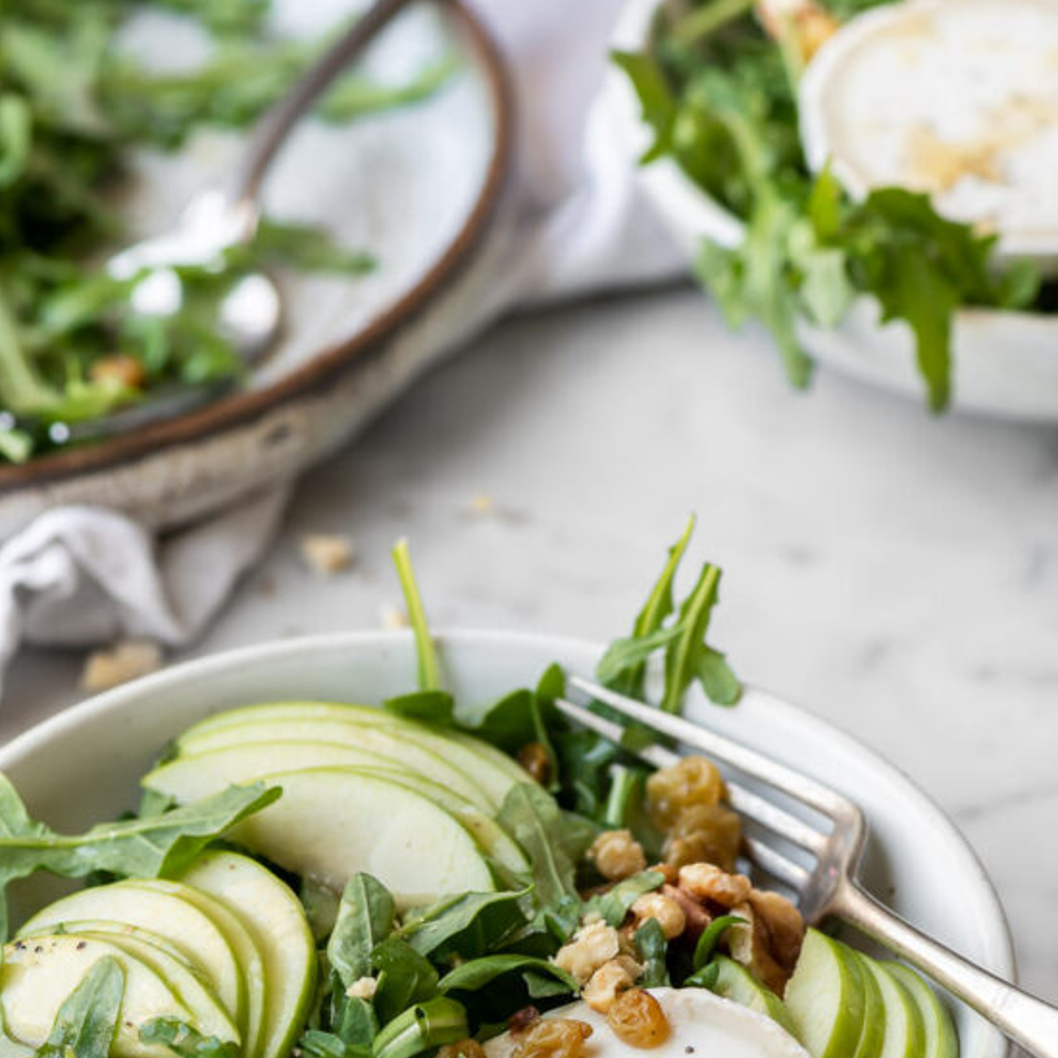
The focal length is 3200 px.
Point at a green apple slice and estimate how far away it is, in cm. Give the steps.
Position in the image: (343, 755)
Endpoints: (185, 751), (526, 856)
Apparent size = √((526 - 185)² + (856 - 751)²) = 357 px
Real size ≈ 6.4 cm
Distance = focal length × real size / apparent size = 3200 × 6.4 / 357 = 57.4 cm
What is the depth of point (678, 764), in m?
0.585
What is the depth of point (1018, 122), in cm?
72.2
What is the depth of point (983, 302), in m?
0.700
